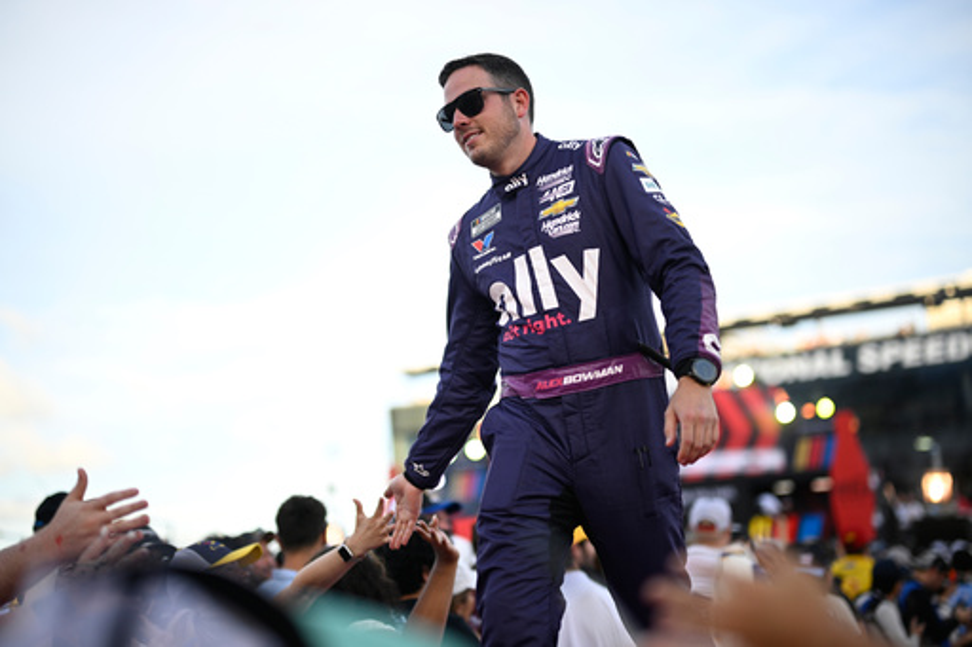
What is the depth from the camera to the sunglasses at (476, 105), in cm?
282.0
